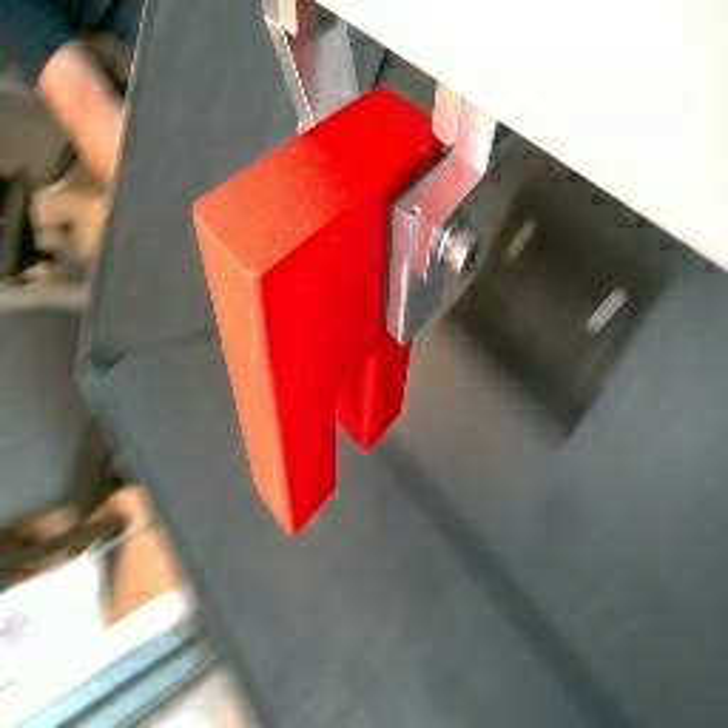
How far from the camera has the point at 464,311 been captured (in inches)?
14.80

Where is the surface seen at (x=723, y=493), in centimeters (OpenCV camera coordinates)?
(24.9, 6.6, 29.8)

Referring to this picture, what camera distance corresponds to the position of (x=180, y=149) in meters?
0.45

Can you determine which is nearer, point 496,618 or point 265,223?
point 265,223

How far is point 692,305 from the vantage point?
301 mm

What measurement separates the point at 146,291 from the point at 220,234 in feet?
1.51

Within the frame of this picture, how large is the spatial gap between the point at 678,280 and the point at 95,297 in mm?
564

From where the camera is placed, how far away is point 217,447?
18.44 inches

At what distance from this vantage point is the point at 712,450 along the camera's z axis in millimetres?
300

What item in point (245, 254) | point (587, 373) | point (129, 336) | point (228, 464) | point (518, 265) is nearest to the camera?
point (245, 254)

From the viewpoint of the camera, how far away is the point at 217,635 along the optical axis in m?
0.40

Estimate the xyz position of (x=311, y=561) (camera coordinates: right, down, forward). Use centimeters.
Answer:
(-4.1, 13.8, 41.2)

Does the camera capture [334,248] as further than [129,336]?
No

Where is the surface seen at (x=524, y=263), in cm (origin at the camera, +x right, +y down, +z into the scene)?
(13.7, -6.1, 35.7)

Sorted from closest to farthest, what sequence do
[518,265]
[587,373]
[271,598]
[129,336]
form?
[587,373], [518,265], [271,598], [129,336]

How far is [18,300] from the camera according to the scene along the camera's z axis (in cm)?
114.9

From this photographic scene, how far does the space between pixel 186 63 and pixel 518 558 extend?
45.8cm

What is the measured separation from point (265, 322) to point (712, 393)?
0.33 m

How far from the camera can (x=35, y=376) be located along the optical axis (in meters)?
1.23

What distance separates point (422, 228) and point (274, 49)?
37.7 cm

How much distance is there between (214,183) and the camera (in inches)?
18.17

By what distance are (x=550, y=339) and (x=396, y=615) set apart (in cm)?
21.8

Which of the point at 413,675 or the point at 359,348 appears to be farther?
the point at 413,675
